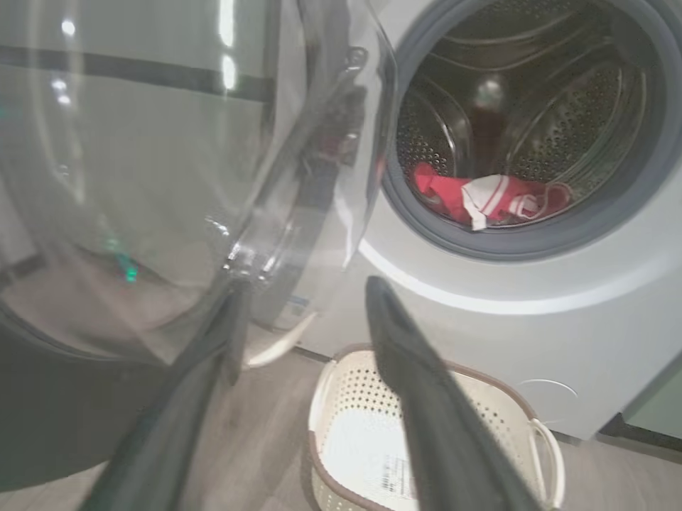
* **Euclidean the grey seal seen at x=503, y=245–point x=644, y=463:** 53.6 centimeters.
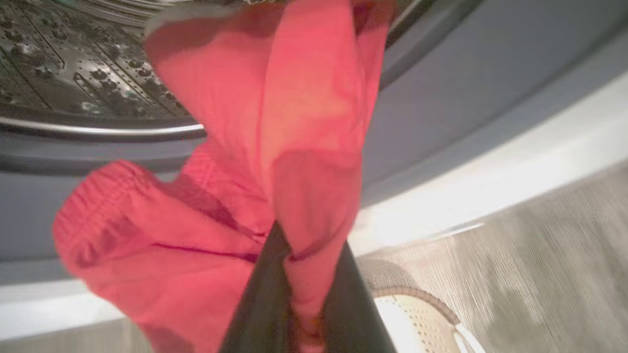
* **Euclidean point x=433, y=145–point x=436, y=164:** 1.5 centimeters.
